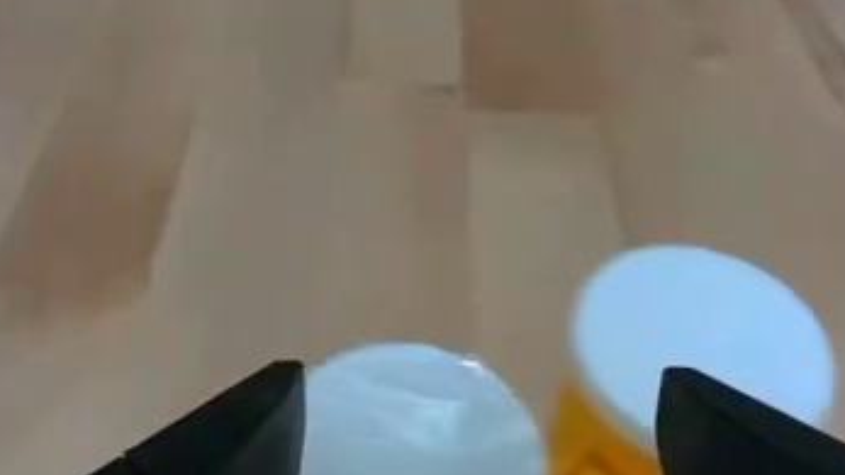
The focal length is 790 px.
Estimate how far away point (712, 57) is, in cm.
30.7
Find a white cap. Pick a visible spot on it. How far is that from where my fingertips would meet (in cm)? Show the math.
Where the fingertips would meet: at (484, 406), depth ≈ 11.0 cm
White cap: at (683, 308), depth ≈ 13.8 cm
Ahead = object depth - fingertip depth = 13.8 - 11.0 = 2.8 cm
Right of the fingertips ≈ 3.7 cm
Down from the fingertips ≈ -1.2 cm
Distance = √(ahead² + right² + down²) = √(2.8² + 3.7² + (-1.2)²) = 4.8 cm
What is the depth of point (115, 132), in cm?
26.4
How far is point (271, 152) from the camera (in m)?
0.261
